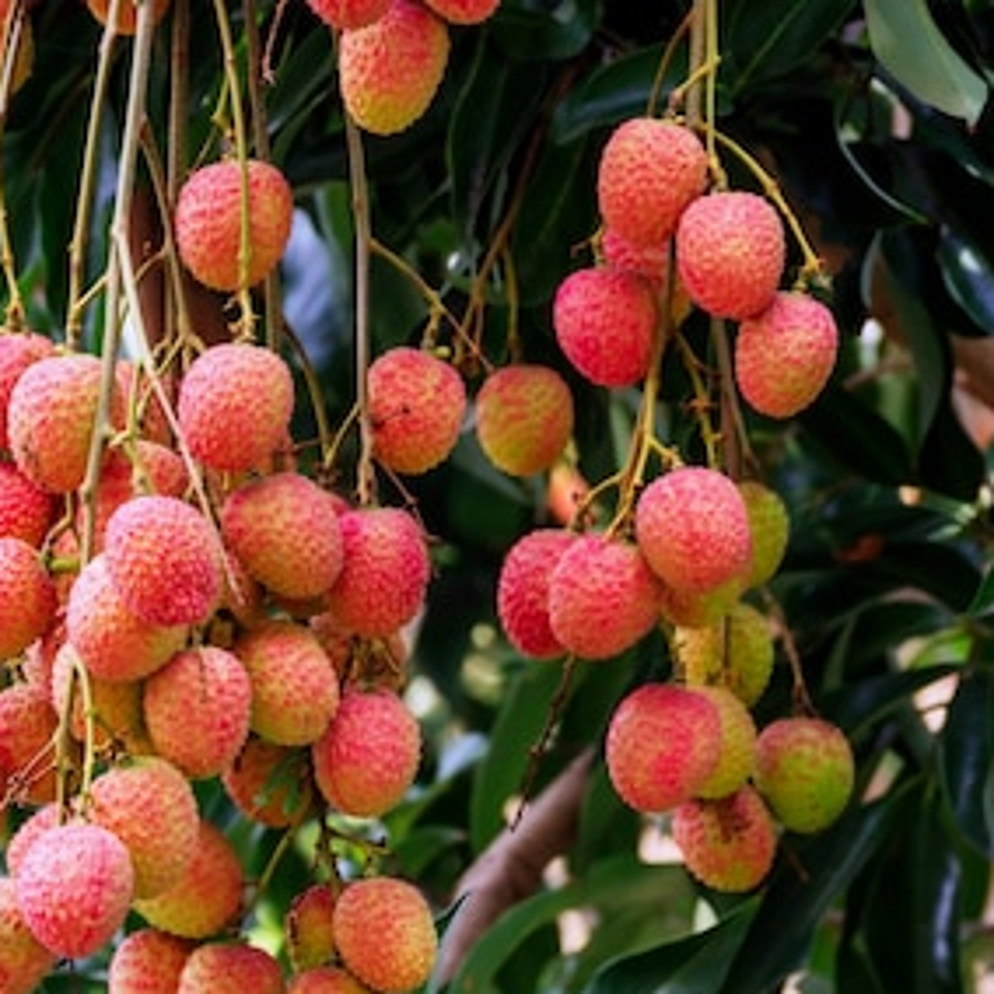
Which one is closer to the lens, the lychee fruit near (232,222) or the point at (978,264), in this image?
The lychee fruit near (232,222).

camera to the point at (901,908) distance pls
Approx. 1262 millimeters.

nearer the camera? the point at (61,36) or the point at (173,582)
The point at (173,582).

